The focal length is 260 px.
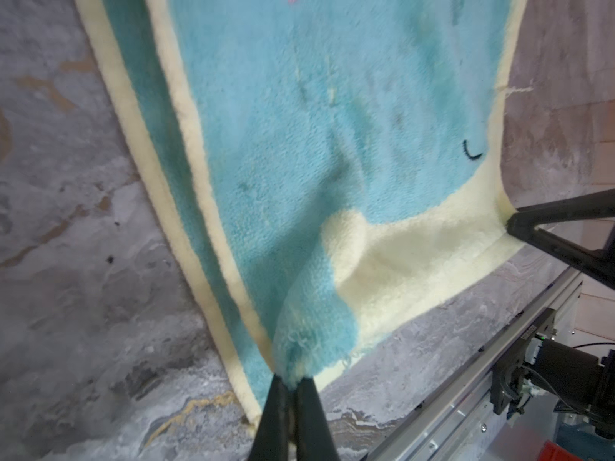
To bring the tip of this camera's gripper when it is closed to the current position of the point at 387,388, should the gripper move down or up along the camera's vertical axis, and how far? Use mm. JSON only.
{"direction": "down", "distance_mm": 56}

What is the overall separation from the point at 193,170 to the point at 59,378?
0.253 feet

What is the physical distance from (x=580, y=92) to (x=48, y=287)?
54.8 centimetres

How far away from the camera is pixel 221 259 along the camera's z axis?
10.2 centimetres

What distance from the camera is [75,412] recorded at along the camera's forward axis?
3.19 inches

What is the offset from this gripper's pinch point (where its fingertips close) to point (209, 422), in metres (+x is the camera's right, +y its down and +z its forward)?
(-0.037, 0.027, 0.018)

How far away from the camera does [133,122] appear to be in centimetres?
8.0

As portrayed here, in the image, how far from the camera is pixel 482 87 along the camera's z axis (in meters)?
0.19

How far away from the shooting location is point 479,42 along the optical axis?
18.0cm

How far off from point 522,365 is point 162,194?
0.47 metres

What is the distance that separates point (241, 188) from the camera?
0.10 metres

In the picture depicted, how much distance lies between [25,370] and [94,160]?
0.06m

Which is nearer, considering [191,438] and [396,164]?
[191,438]

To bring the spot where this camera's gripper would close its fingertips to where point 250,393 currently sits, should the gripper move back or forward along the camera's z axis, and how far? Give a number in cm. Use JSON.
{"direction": "forward", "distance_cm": 2.8}

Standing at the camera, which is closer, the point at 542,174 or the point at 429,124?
the point at 429,124

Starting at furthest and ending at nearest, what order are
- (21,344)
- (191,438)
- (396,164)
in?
(396,164) → (191,438) → (21,344)

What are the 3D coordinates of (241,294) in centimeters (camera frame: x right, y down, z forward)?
(-2.8, 2.6, 10.8)

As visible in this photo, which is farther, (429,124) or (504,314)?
(504,314)

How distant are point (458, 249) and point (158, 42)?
0.20 meters

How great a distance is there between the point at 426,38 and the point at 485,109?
0.278 ft

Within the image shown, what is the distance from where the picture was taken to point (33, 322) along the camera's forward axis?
7.2 cm

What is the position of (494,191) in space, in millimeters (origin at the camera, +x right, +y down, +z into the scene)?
(149, -29, 217)

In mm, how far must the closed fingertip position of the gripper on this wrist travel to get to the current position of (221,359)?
36

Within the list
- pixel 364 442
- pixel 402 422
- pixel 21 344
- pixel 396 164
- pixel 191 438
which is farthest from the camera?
pixel 402 422

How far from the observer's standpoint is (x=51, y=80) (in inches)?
2.69

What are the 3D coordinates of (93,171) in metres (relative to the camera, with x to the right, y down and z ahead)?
(-0.066, -0.017, 0.076)

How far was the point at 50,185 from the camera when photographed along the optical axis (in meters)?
0.07
